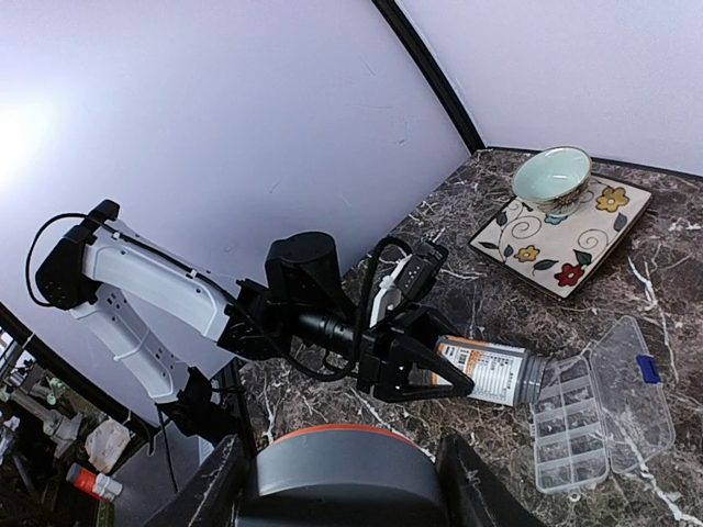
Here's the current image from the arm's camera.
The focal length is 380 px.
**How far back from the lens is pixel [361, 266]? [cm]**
approx. 73.4 cm

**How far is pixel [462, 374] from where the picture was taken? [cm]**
approx. 30.4 cm

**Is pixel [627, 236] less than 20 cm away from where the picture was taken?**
no

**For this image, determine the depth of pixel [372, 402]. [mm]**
approx. 462 mm

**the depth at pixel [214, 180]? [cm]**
approx. 65.6 cm

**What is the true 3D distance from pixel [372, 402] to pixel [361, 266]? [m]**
approx. 0.323 m

